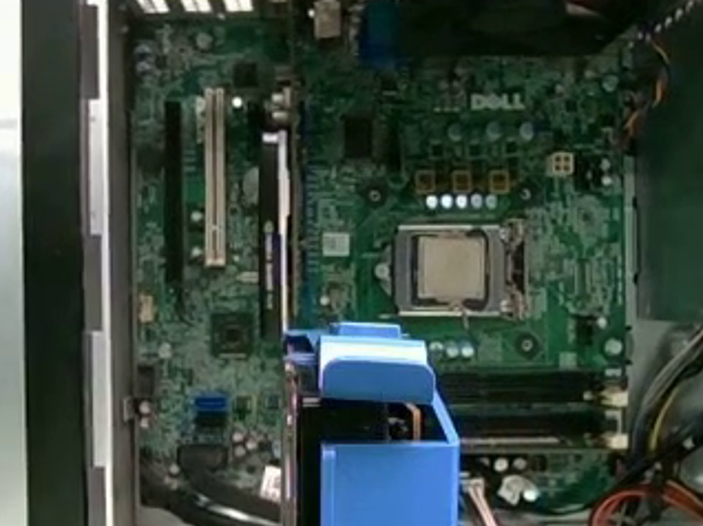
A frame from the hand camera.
> What's the distance to the point at (337, 45) from the camera position?
The point at (337, 45) sits about 43.8 cm away.
> What's the length of the vector from the point at (531, 367) to the point at (505, 350)?
roughly 1.6 cm
> How far away does the point at (9, 443) sit from the point where this was shot?
The camera is 44.3 cm from the point at (9, 443).
